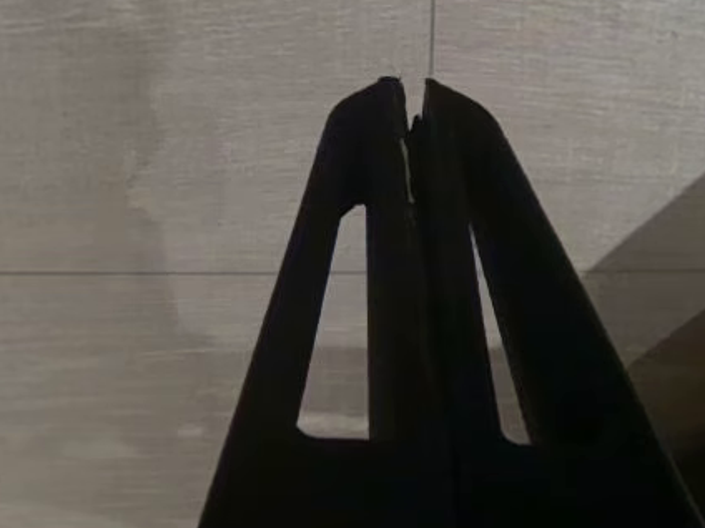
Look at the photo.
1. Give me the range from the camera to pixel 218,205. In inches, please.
18.5 in
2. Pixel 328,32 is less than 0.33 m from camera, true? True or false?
False
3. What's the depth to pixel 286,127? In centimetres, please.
45.2 cm
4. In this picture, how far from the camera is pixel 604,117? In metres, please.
0.453 m
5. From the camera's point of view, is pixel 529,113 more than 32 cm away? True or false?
True
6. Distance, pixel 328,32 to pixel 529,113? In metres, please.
0.091 m
